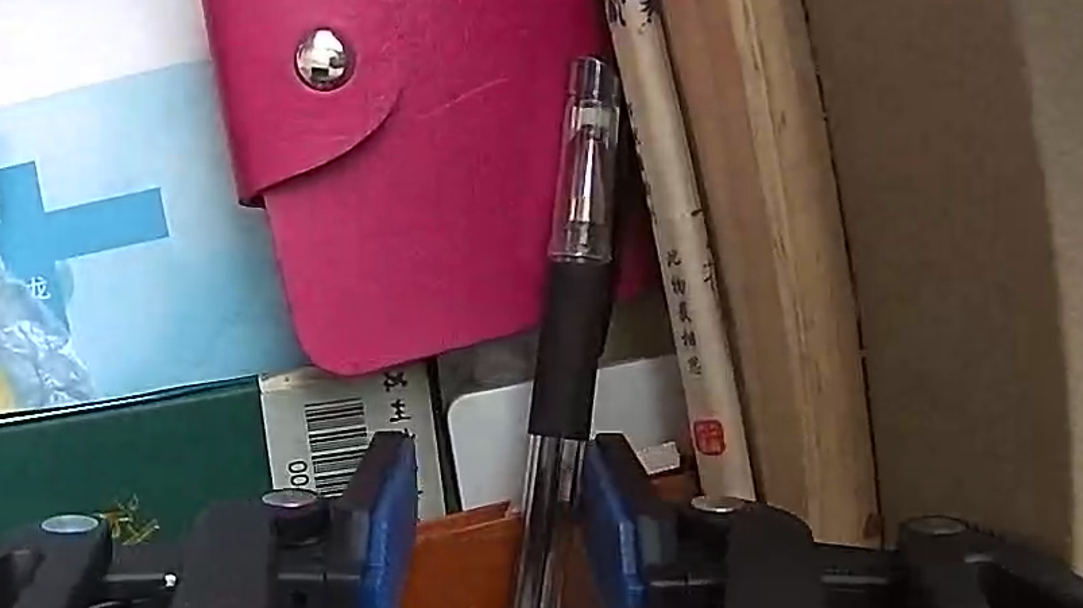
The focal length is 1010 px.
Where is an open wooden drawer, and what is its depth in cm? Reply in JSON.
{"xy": [765, 66], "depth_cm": 13.8}
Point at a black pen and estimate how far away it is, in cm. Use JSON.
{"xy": [572, 336], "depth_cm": 16.4}
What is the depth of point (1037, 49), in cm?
8.8
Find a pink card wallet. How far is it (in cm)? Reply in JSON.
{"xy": [403, 66], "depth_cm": 16.4}
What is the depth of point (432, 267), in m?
0.165
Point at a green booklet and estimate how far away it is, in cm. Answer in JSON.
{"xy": [23, 471], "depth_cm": 15.3}
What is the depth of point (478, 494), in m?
0.174
